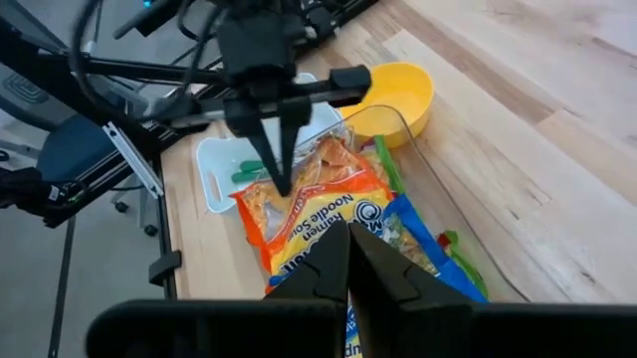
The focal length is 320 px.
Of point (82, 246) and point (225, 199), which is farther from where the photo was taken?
point (82, 246)

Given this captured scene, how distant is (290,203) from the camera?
29.0 cm

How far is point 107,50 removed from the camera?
10.630ft

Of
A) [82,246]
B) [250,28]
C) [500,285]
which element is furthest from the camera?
[82,246]

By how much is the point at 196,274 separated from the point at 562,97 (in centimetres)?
51.0

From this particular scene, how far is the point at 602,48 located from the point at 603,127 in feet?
0.369

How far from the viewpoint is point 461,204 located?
1.150 feet

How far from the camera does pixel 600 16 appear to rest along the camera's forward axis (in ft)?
1.277

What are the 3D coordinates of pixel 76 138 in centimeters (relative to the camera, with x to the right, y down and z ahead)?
(-121.4, -21.0, 159.9)

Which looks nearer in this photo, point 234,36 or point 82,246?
point 234,36

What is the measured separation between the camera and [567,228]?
0.299 m

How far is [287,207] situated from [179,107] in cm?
12.2

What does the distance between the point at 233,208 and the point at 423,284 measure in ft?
1.110

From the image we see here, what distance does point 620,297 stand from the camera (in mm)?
262

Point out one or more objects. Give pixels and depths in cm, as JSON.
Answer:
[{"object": "yellow bowl", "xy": [404, 99], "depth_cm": 42.0}]

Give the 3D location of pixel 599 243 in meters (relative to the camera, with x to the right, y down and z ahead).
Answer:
(0.249, 0.055, 0.284)

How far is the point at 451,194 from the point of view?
36.1 centimetres

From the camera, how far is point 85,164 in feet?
4.720
